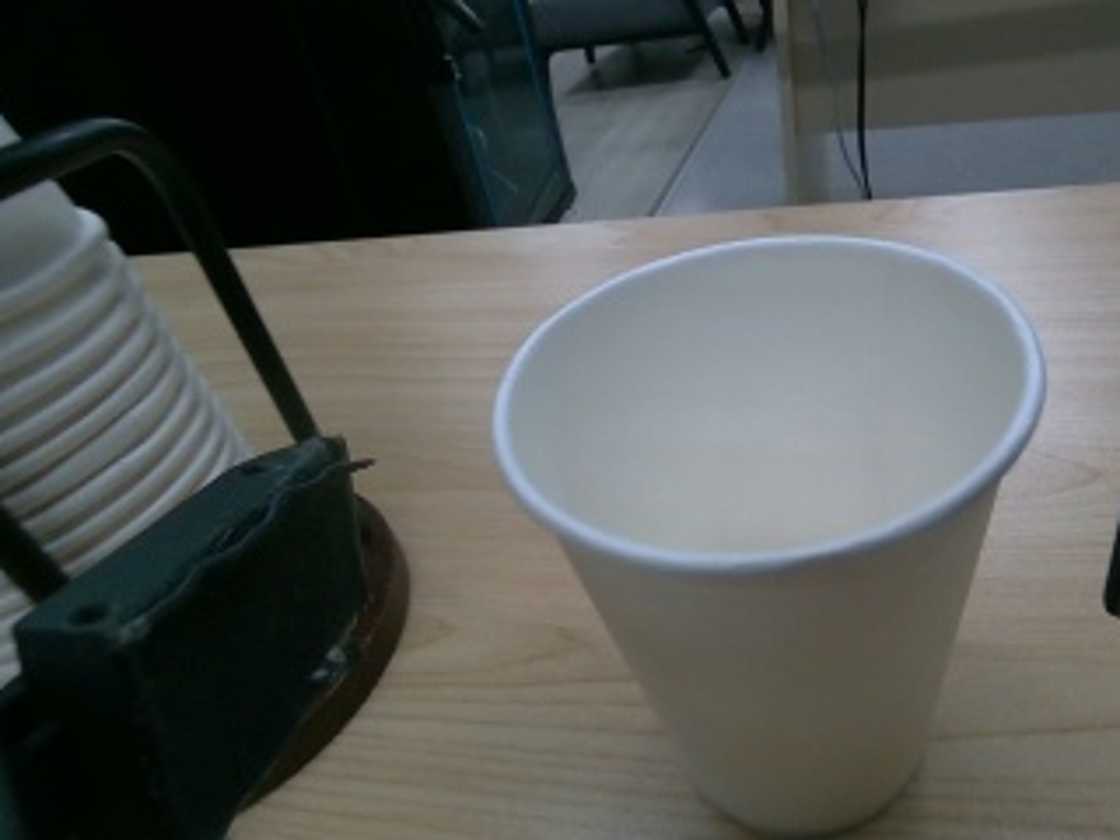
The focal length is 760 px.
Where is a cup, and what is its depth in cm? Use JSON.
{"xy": [771, 404], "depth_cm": 15.0}
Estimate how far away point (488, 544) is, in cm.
21.7
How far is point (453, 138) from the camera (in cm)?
137.4
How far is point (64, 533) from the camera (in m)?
0.133
